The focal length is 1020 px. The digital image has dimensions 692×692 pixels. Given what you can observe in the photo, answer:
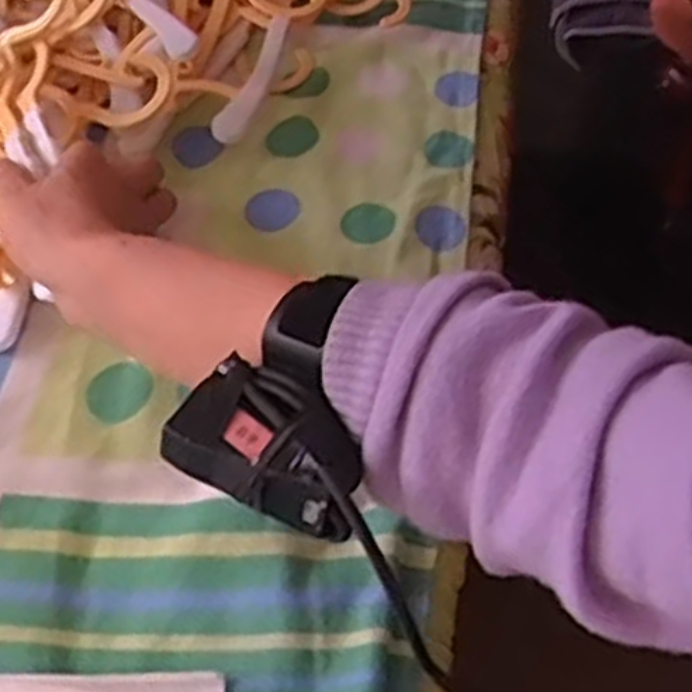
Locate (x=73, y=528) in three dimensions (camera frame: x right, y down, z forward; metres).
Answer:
(-0.126, 0.084, 0.508)

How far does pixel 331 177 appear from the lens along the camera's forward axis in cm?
62.5

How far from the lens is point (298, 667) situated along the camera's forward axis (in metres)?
0.47

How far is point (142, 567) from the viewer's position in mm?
497

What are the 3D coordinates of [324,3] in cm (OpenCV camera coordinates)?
(-1.5, -24.0, 69.4)

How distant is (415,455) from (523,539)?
0.05 m

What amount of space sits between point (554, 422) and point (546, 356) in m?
0.02

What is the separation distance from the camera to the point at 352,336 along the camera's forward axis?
0.39 metres

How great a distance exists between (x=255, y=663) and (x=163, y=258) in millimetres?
180

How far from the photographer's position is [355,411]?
0.39 meters

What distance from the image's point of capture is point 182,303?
0.44m

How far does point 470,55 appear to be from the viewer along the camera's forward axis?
0.69 metres

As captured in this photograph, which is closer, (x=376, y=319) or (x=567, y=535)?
(x=567, y=535)

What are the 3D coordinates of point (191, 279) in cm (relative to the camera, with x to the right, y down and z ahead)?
(-6.4, -3.0, 44.0)

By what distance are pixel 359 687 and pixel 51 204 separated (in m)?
0.26

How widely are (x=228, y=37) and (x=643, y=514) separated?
19.38 inches

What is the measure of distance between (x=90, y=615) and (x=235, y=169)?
0.26m

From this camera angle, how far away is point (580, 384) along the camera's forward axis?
0.34 meters

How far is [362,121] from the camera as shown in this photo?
0.65 m
